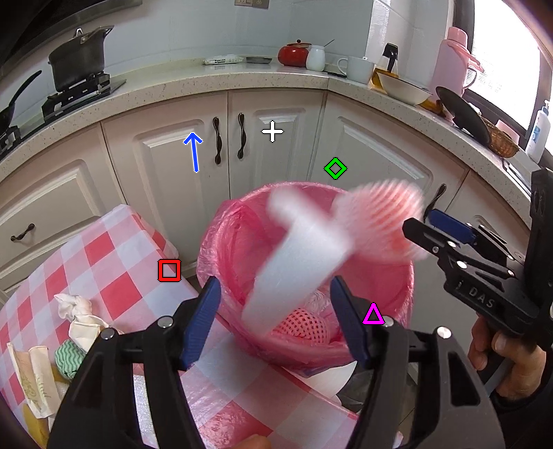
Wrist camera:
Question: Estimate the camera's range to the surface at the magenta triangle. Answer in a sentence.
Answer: The scene depth at the surface at the magenta triangle is 3.2 inches.

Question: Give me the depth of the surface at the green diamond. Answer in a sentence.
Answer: From where the picture was taken, the surface at the green diamond is about 25.0 inches away.

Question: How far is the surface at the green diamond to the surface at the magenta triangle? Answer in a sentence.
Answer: The straight-line distance between the surface at the green diamond and the surface at the magenta triangle is 24.3 inches.

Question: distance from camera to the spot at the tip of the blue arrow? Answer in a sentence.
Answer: The photo places the spot at the tip of the blue arrow at a depth of 17.3 inches.

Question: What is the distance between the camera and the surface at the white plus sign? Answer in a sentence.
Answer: From where the picture was taken, the surface at the white plus sign is about 21.8 inches away.

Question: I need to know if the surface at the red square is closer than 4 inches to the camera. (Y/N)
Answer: N

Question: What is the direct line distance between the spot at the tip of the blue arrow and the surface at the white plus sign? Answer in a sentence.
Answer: Taking depth into account, the spot at the tip of the blue arrow and the surface at the white plus sign are 8.8 inches apart.

